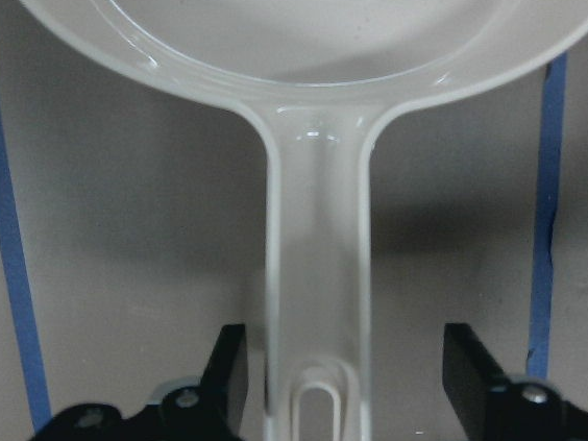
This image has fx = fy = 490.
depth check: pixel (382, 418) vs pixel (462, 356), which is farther pixel (382, 418)
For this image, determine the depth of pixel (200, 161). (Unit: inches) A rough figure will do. 8
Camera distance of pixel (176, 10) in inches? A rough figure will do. 8
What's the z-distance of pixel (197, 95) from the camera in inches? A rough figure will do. 7
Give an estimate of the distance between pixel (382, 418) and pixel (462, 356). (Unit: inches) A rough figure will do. 5
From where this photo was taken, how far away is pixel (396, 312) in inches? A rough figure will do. 9
